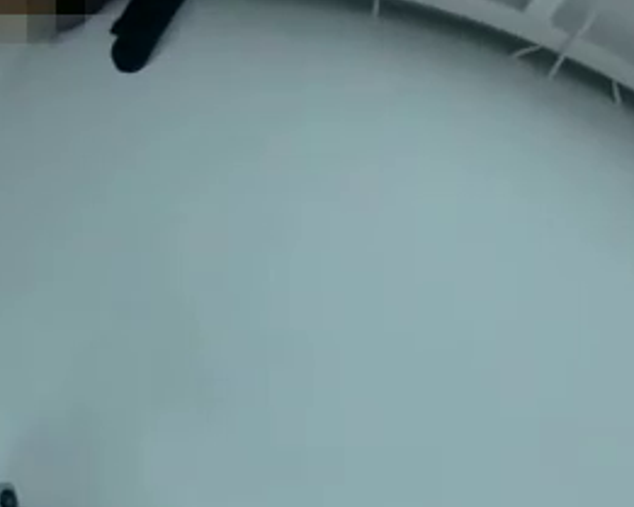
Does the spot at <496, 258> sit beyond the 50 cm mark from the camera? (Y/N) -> Y
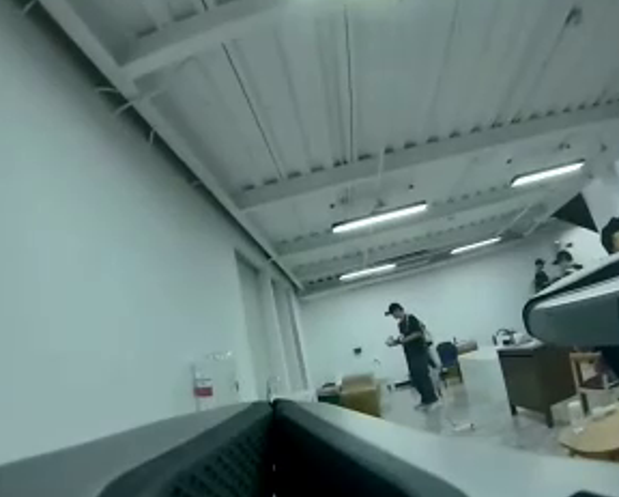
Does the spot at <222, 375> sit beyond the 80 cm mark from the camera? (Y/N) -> Y
